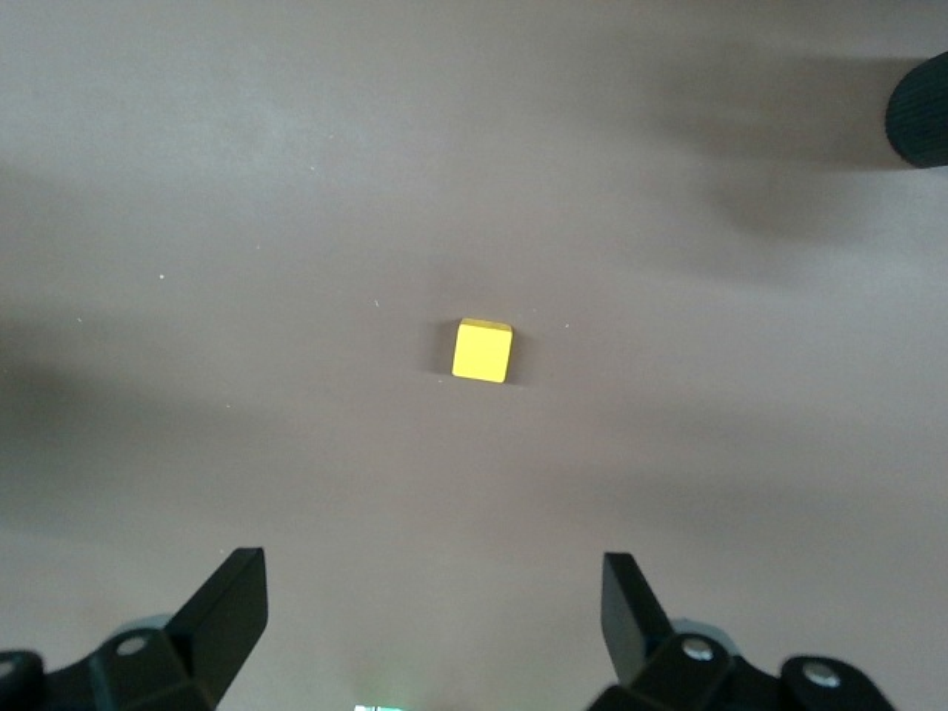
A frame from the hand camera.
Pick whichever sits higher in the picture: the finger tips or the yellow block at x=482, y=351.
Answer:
the yellow block at x=482, y=351
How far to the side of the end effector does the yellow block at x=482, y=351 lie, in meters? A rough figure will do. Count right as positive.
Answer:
0.02
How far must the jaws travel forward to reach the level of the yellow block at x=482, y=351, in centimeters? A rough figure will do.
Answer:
37
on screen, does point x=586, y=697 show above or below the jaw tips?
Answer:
below
